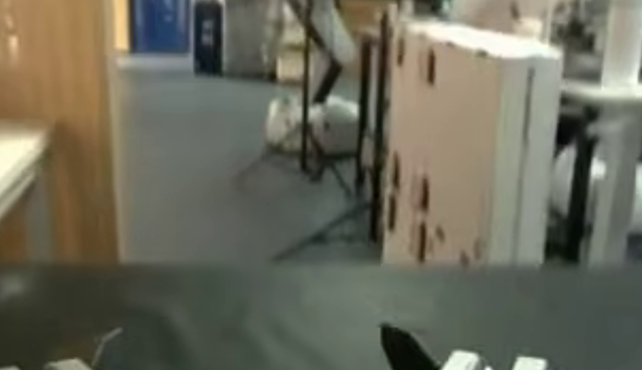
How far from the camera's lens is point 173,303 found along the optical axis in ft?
1.684

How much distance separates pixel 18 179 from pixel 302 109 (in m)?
2.705

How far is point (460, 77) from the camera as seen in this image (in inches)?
57.22

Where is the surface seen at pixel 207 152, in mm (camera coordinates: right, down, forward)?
(-653, -187, 3922)

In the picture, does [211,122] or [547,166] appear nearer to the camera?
[547,166]

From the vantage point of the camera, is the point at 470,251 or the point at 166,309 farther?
the point at 470,251

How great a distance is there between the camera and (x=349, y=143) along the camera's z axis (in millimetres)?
3666

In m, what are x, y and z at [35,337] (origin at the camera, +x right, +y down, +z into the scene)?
(-0.196, 0.104, 0.458)

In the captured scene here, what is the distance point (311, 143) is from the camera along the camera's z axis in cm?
351.0

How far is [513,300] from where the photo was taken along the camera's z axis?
54.7cm

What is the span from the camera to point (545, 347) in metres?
0.487

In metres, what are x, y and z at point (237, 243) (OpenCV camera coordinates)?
(-0.337, 0.229, 2.739)

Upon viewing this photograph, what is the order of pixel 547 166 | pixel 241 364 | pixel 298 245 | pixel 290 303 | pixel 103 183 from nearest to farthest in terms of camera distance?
pixel 241 364, pixel 290 303, pixel 103 183, pixel 547 166, pixel 298 245

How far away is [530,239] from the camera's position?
53.85 inches

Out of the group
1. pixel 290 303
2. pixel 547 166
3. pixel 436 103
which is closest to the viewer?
pixel 290 303

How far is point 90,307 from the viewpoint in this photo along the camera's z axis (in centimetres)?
50.0

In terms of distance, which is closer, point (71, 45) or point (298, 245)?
point (71, 45)

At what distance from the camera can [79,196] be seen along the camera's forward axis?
3.508 ft

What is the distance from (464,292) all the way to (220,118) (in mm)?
4254

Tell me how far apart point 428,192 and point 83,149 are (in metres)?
0.887

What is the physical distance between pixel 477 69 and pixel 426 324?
0.945 metres

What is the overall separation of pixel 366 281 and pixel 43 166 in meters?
0.674

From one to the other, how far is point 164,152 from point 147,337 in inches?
139.11
